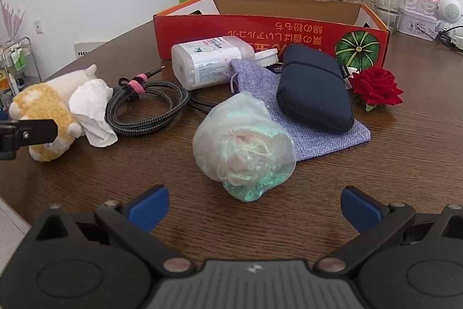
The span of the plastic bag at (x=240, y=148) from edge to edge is 5.5 cm.
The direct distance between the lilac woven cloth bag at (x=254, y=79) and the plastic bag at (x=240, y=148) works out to 13.7 cm.
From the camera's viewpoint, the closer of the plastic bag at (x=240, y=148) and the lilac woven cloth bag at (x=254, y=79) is the plastic bag.
